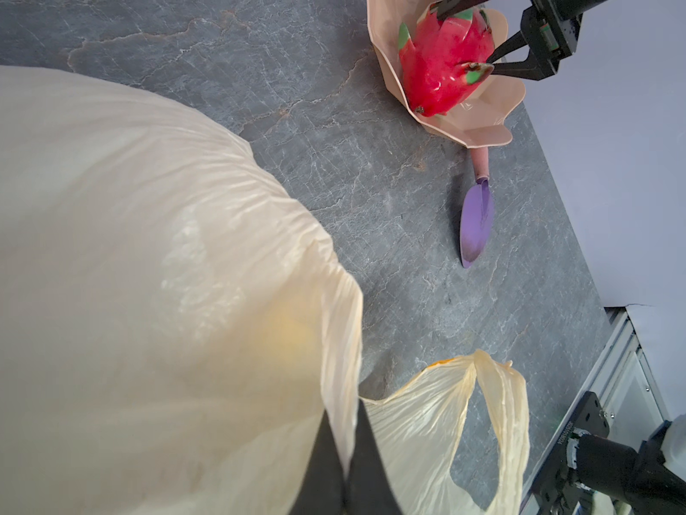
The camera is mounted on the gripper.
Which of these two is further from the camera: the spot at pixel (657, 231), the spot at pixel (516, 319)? spot at pixel (657, 231)
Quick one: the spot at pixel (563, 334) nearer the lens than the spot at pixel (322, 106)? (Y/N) N.
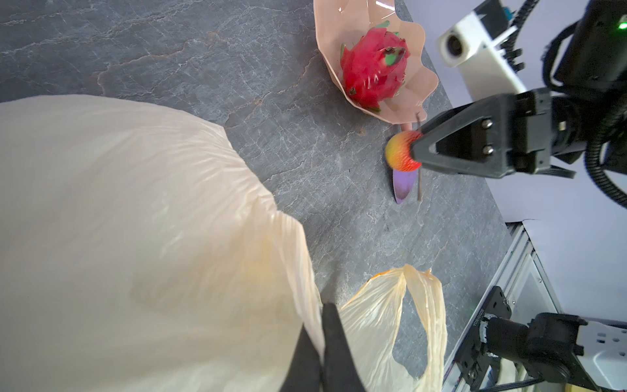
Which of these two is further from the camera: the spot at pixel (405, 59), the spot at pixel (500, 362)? spot at pixel (500, 362)
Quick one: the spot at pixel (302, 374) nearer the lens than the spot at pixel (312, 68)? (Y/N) Y.
